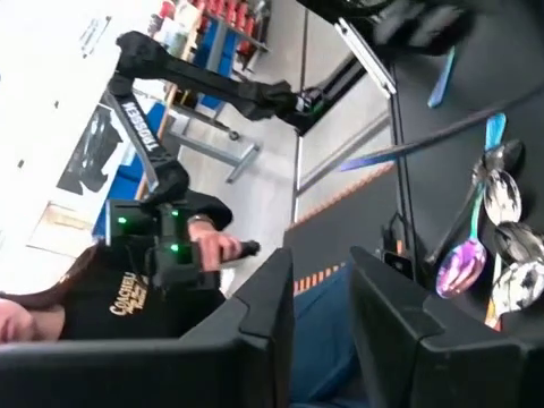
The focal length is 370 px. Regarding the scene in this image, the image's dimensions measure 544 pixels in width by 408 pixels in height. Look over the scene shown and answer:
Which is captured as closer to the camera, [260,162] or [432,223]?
[432,223]

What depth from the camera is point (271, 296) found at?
7.2cm

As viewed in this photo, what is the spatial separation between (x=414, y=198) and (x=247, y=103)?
38.7 centimetres

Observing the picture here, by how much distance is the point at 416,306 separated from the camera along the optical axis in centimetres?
6.7

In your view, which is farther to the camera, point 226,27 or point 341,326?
point 226,27

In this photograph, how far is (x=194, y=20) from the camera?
3.60m

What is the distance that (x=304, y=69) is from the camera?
3.09 metres

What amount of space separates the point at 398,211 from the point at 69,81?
13.500 feet

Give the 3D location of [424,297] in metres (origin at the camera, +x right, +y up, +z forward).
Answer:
(0.030, -0.018, 0.070)

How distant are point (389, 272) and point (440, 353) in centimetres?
2.7

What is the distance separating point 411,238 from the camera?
43.2 cm

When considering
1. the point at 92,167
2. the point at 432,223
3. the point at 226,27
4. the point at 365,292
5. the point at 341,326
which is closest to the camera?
the point at 365,292

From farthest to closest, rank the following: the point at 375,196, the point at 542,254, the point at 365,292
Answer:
the point at 375,196
the point at 542,254
the point at 365,292

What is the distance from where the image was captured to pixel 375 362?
84 mm

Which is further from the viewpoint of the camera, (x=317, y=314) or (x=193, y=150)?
(x=193, y=150)

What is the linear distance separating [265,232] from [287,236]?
0.39 m

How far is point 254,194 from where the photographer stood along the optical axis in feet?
10.81

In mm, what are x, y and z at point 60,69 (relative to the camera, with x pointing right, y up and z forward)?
(-2101, 1338, 3694)

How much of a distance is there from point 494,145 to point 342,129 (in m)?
1.97

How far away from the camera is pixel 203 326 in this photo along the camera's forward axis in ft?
0.20

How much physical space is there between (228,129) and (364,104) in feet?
6.74

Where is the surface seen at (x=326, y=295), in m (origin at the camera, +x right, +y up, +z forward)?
(0.104, -0.171, 0.685)

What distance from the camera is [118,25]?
153.02 inches
